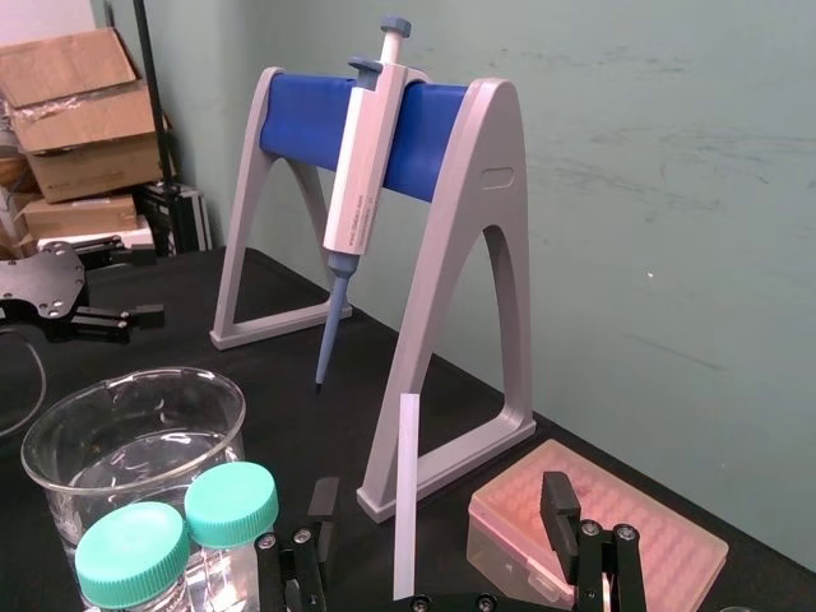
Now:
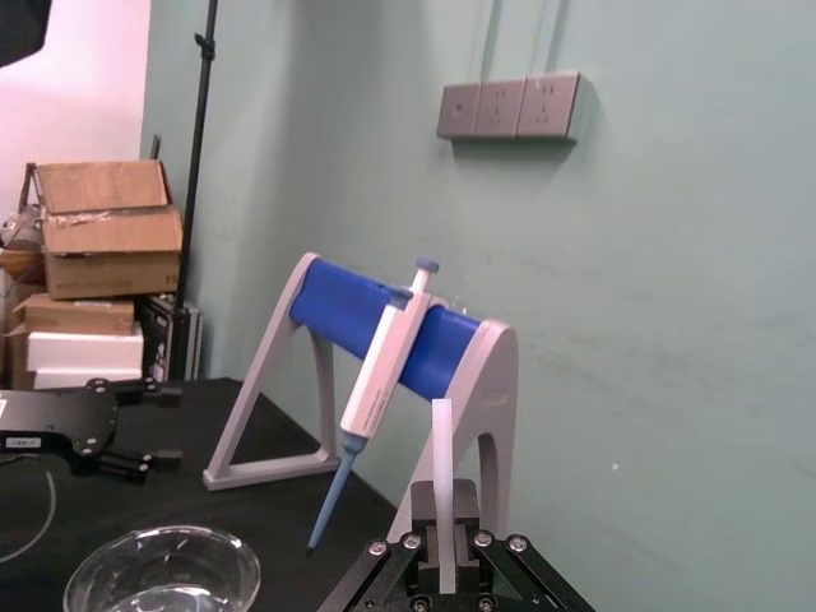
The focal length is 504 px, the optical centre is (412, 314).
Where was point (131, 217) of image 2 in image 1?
[102, 100]
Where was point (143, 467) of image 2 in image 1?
[121, 324]
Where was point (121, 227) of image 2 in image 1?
[94, 113]
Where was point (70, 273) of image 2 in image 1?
[58, 172]
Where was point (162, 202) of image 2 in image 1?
[130, 77]
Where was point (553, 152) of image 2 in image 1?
out of view
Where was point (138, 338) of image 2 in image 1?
[145, 231]
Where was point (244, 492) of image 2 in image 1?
[254, 348]
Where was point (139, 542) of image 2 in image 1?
[114, 392]
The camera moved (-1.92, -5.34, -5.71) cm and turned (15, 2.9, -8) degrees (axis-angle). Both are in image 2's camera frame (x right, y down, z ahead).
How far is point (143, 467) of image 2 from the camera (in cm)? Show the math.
Same point in image 1: (121, 324)
Lens distortion: small
Corrected for the turn = (121, 324) rotated by (-15, -2.9, 8) degrees = (68, 416)
Parallax in x = 68 - 143 = -75 px
Pixels from centre = 68 - 412 = -344 px
Depth = (focal length * move right - pixels from centre * move ahead) / parallax = (504 * (-1.92) - (-344) * (-5.71)) / (-75) = (-967.68 - 1964.24) / (-75) = -2931.92 / (-75) = 39.1 cm
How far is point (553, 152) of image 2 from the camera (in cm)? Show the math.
Same point in image 1: out of view, so can't triangulate
Depth by eye ≈ 75.2 cm
